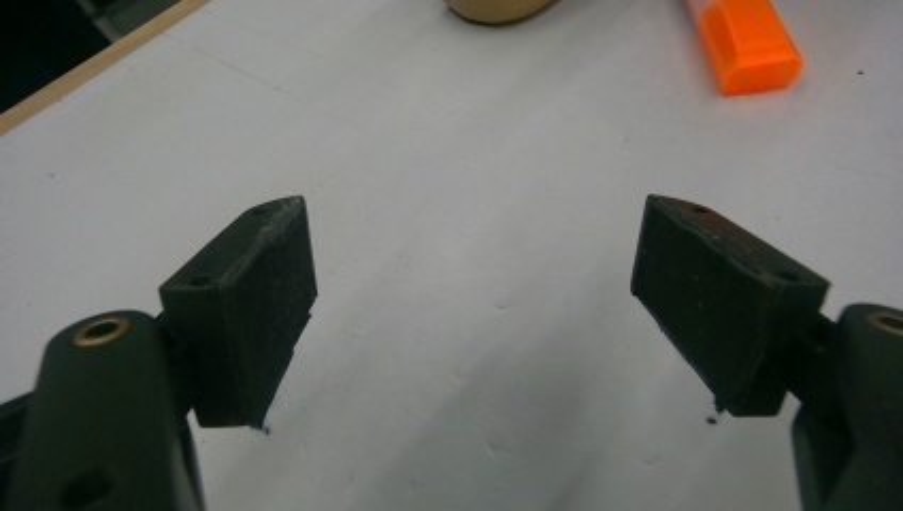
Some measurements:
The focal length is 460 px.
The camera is 12 centimetres above the table.
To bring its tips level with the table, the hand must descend 4 centimetres.
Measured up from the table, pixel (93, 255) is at 0 centimetres.
